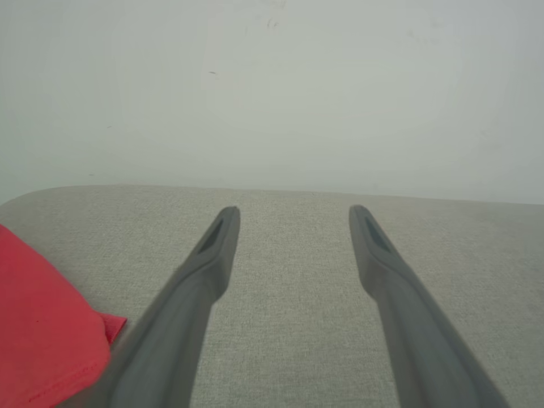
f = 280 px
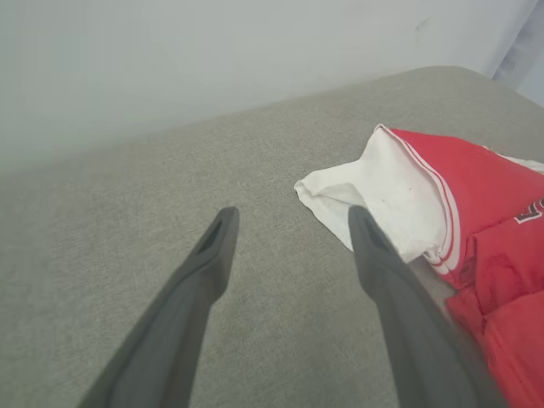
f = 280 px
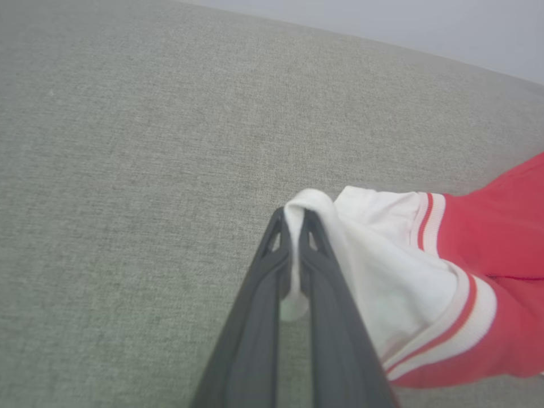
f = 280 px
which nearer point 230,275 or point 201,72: point 230,275
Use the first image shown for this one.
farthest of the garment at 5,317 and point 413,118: point 413,118
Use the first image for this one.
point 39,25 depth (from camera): 0.487 meters
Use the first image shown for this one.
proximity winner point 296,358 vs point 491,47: point 296,358
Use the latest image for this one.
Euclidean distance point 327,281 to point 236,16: 0.373 meters
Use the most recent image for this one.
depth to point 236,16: 0.338 meters
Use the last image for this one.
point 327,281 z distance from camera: 0.071 meters
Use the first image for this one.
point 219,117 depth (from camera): 0.561 meters
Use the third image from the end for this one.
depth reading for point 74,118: 0.568 meters
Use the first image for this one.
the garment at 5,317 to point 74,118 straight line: 0.478 meters
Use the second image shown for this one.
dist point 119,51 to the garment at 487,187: 0.479 meters
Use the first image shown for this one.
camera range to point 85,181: 0.637 meters
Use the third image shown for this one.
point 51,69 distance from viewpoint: 0.225 meters
